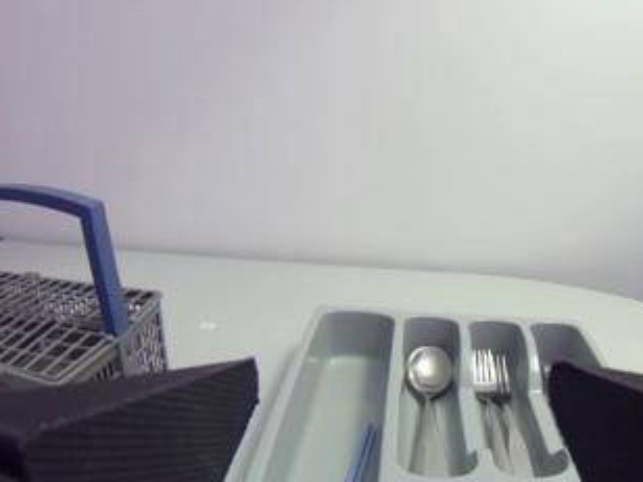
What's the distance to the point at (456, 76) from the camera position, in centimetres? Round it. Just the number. 71
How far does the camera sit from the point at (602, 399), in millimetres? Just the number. 70
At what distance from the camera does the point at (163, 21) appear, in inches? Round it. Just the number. 30
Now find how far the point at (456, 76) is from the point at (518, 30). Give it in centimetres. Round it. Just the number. 13
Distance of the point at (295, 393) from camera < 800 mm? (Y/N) Y
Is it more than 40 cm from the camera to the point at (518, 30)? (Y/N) Y
